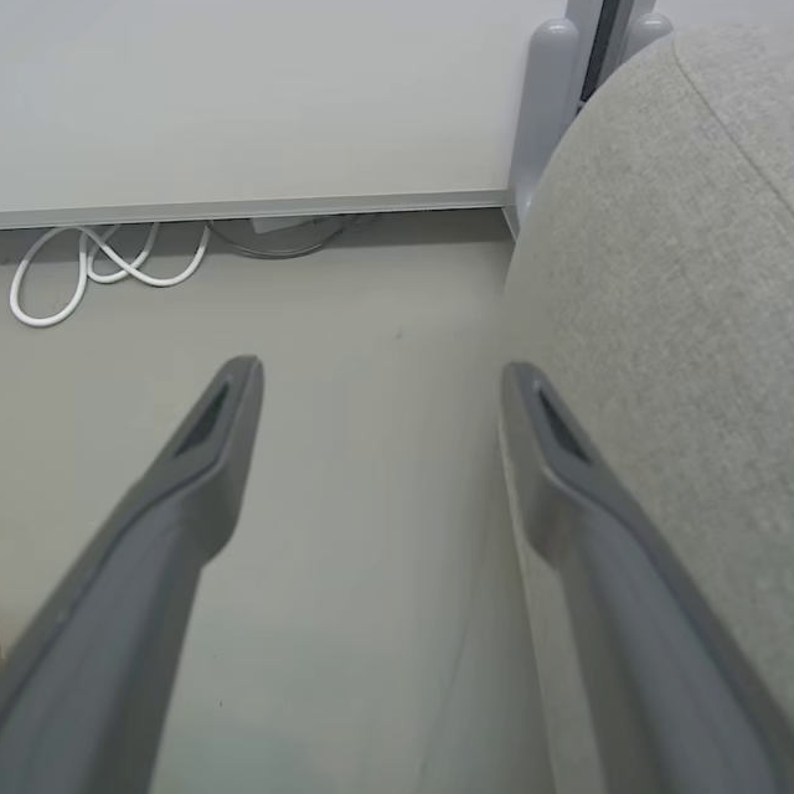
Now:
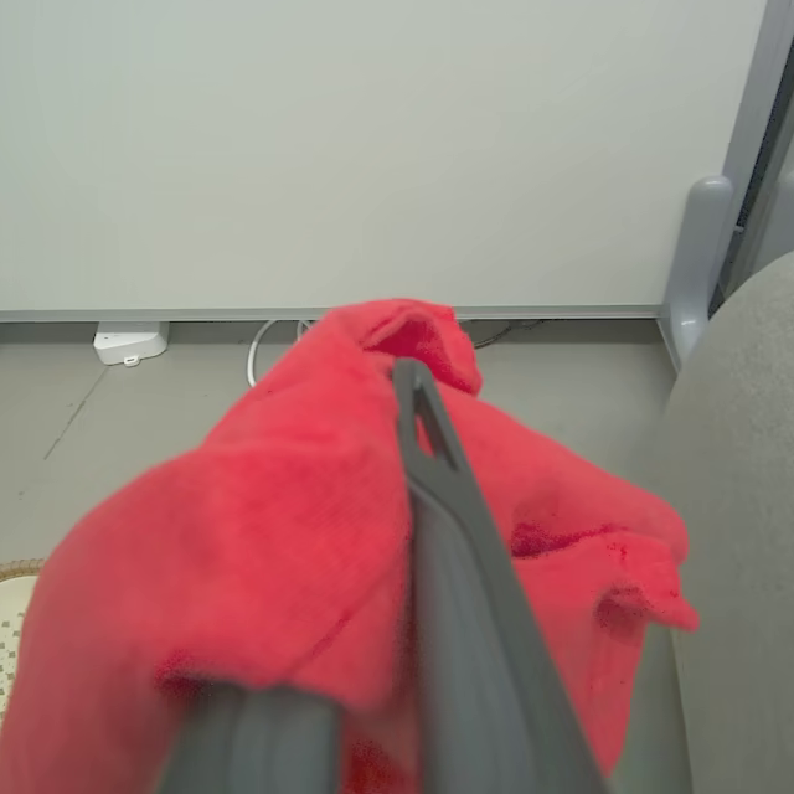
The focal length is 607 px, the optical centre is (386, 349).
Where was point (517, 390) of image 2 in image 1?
[344, 296]
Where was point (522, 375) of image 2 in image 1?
[357, 281]
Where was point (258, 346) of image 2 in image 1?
[29, 266]
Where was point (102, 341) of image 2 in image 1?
out of view
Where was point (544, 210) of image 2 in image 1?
[362, 64]
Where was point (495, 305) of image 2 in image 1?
[318, 196]
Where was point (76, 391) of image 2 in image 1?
out of view
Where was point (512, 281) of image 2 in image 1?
[335, 162]
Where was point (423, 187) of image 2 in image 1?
[206, 31]
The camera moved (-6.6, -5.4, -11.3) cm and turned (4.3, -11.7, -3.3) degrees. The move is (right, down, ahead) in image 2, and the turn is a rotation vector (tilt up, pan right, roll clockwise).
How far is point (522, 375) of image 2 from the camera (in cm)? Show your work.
In image 1: (357, 281)
Lens distortion: small
Without the rotation = (357, 281) rotated by (-4.3, 11.7, 3.3) degrees = (484, 328)
Shift in y = 328 - 375 = -47 px
Pixels from centre = 328 - 349 = -21 px
Depth = (focal length * move down - pixels from centre * move ahead) / shift = (607 * (-5.4) - (-21) * (-11.3)) / (-47) = (-3277.8 - 237.3) / (-47) = -3515.1 / (-47) = 74.8 cm
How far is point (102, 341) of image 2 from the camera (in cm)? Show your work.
In image 1: out of view, so can't triangulate
Depth ≈ 84.0 cm
